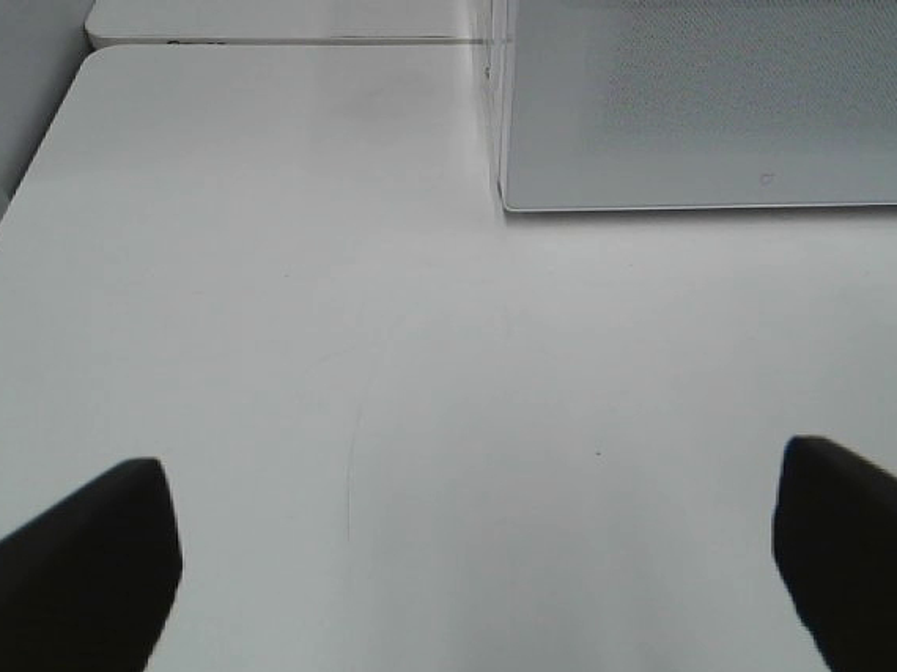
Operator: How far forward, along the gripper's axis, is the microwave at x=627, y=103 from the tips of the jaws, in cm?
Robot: 37 cm
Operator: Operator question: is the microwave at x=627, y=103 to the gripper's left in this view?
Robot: no
